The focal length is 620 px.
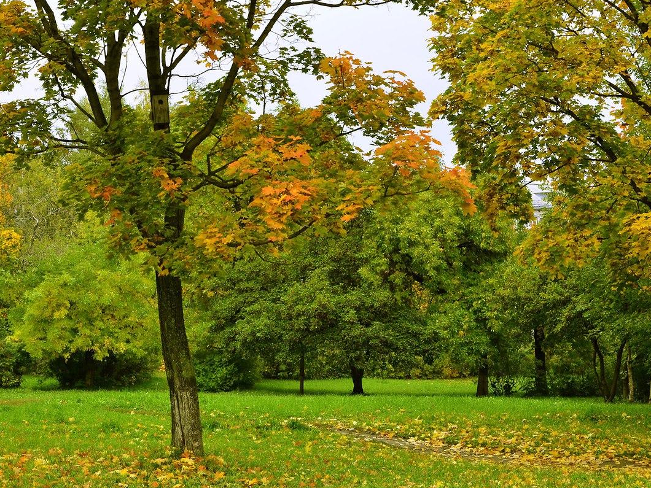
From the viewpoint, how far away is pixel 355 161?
9121 mm

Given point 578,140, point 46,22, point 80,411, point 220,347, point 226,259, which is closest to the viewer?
point 226,259

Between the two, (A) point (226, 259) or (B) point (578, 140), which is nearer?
(A) point (226, 259)

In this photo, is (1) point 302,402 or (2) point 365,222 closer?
(1) point 302,402

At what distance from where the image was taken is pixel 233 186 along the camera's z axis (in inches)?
357

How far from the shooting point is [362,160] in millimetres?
9220

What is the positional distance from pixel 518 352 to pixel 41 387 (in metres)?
21.3

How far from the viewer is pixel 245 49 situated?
8665mm

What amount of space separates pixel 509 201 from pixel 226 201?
599 centimetres

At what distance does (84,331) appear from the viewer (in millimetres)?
24708

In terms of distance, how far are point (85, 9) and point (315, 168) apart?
3887mm

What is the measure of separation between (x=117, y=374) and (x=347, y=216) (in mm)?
24593

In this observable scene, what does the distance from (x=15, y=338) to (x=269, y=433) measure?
1585 cm

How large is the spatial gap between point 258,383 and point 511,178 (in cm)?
2354

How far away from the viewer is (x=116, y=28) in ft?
26.5

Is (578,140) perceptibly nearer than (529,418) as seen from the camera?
Yes

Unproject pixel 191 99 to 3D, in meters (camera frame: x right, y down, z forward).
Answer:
(-2.31, -2.48, 10.73)

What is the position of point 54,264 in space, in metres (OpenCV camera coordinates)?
(-11.36, 0.85, 26.29)

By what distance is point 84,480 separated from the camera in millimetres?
7796

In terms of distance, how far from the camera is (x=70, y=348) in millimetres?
24752

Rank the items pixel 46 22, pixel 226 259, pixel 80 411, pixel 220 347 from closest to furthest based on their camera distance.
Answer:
pixel 226 259 → pixel 46 22 → pixel 80 411 → pixel 220 347

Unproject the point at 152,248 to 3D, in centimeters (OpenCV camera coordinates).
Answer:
(-230, 7, 830)

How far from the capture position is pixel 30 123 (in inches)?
366
